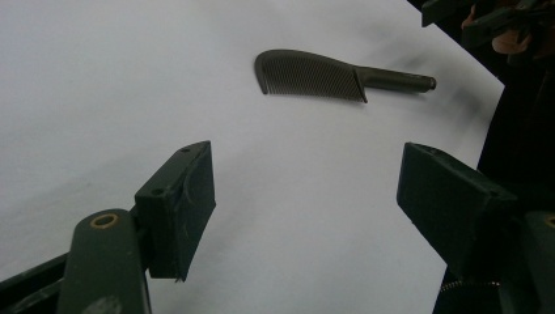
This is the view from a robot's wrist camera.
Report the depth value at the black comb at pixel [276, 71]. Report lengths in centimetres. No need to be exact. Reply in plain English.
I'd say 24 centimeters.
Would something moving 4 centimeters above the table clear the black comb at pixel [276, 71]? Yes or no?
yes
